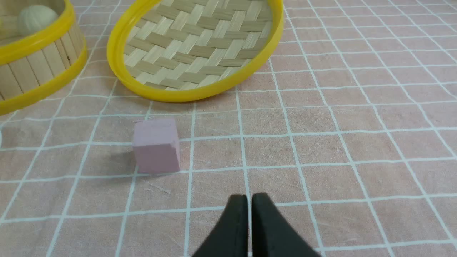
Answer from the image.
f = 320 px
the pink cube width across: 37 millimeters
sensor-to-pink cube distance: 265 millimeters
